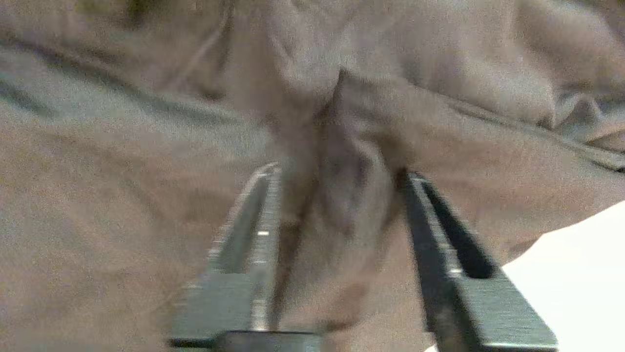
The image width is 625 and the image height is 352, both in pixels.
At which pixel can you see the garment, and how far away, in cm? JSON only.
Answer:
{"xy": [342, 195], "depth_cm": 14.0}

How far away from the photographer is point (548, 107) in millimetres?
152

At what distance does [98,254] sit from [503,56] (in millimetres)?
220

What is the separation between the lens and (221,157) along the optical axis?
0.465 feet

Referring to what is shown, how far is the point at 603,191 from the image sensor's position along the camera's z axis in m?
0.155

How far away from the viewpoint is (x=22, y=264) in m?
0.148

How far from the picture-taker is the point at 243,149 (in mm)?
144

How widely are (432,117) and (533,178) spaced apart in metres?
0.064

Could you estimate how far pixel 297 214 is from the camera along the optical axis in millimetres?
151

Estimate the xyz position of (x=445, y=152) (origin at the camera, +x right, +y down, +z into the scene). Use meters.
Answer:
(0.061, -0.011, 0.145)

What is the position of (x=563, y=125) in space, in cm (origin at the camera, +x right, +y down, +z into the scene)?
(12.8, -2.6, 15.7)

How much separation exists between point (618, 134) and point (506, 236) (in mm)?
76

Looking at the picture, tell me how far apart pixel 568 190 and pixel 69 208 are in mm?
244

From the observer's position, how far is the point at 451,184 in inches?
6.06

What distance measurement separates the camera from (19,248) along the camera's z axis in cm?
14.6
